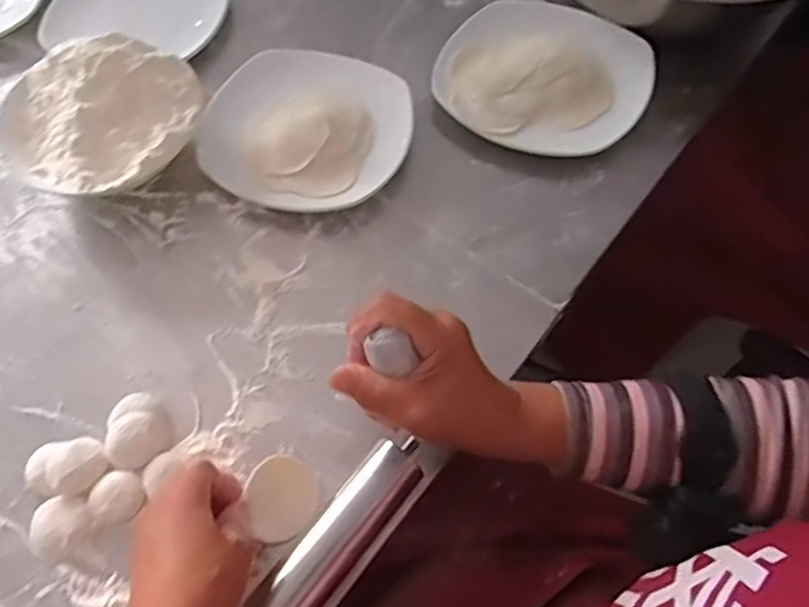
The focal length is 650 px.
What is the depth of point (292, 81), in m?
0.553
